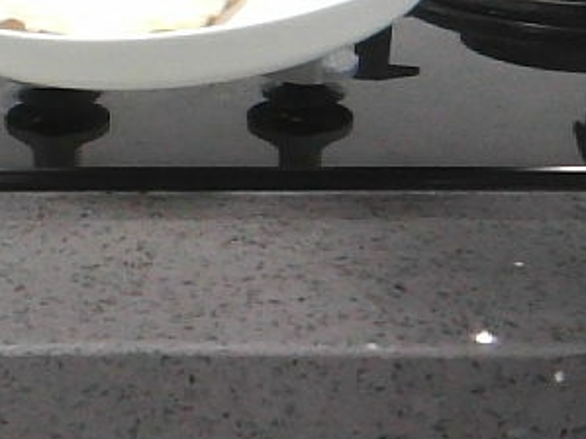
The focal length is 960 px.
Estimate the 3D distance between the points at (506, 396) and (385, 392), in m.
0.030
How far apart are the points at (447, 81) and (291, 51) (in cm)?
62.4
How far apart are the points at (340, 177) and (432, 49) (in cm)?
54.8
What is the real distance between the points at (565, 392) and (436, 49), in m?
0.622
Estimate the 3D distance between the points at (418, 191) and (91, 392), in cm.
13.2
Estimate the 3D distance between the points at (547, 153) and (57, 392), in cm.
72.5
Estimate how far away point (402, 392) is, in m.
0.236
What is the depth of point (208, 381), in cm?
23.5
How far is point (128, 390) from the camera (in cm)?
23.7
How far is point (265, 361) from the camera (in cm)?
23.3
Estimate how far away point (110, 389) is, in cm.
23.6
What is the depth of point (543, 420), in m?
0.237
